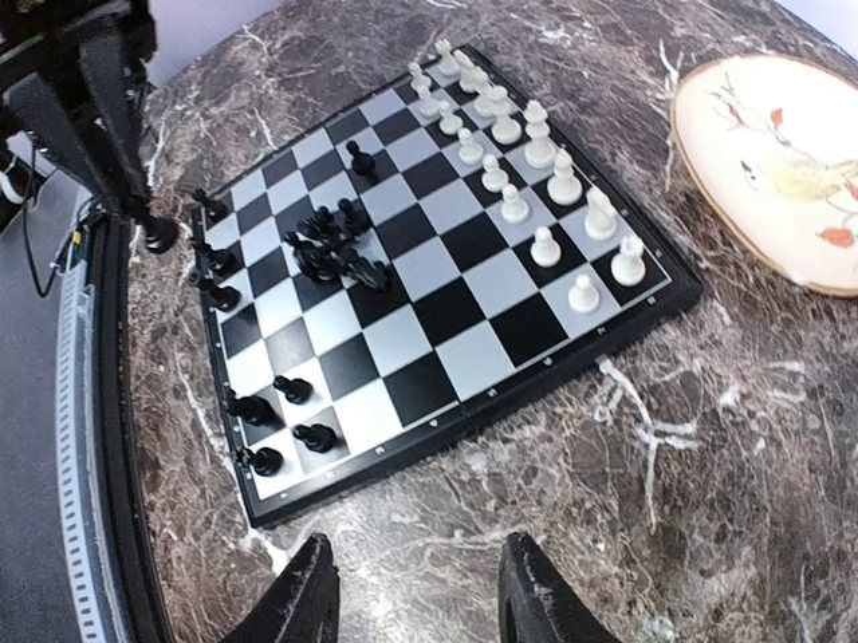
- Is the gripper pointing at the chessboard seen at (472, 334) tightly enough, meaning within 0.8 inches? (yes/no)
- no
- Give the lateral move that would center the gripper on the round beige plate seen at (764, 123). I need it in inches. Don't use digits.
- nine inches right
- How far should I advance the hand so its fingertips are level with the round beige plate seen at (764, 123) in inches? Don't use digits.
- eight inches
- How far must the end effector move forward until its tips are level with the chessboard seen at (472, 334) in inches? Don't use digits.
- six inches
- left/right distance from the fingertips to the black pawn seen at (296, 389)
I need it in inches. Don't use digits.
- three inches left
